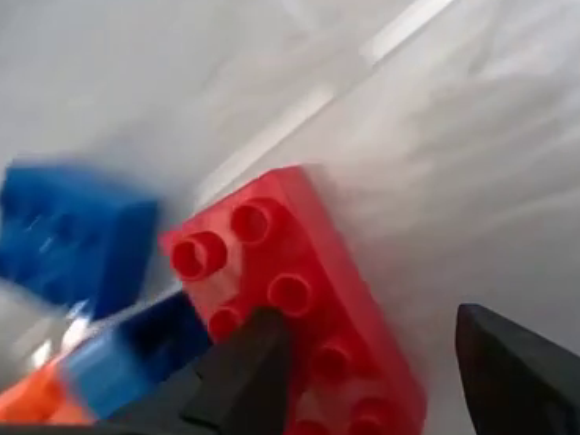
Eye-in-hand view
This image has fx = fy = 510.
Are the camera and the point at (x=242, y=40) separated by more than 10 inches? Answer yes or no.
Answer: No
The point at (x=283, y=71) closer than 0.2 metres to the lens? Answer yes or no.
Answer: Yes
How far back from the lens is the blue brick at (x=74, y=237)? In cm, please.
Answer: 12 centimetres
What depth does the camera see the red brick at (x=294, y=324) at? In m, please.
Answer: 0.10 metres
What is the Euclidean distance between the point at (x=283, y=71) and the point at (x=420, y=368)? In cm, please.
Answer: 7 centimetres
